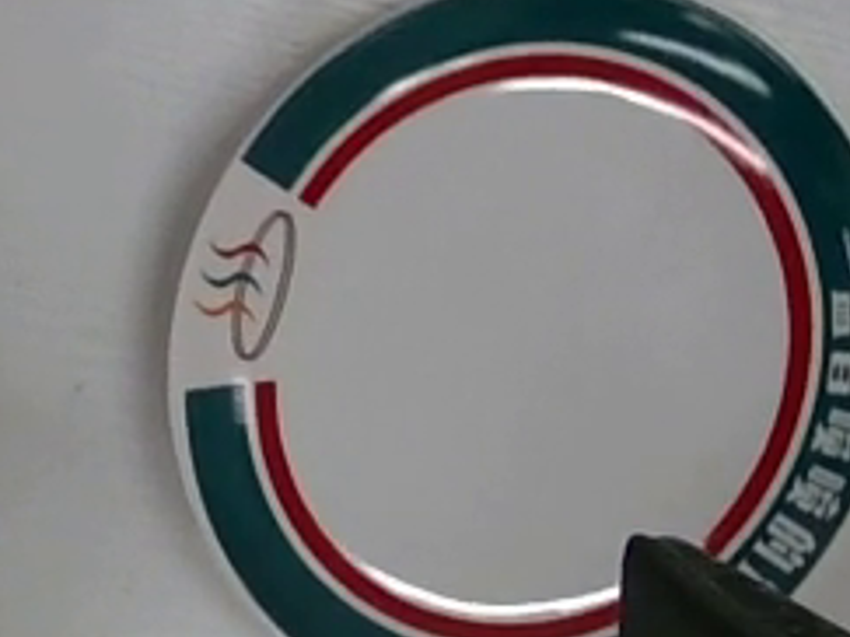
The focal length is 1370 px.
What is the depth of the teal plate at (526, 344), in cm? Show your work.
Actual size ≈ 17.7 cm
Edge pixels: (222, 550), (840, 134)
Size in pixels = √((840 - 222)² + (550 - 134)²) = 745 px
Distance = focal length · actual size / size in pixels = 1370 · 17.7 / 745 = 32.5 cm
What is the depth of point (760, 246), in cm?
33.6
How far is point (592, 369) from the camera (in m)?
0.337
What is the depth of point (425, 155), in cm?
31.9
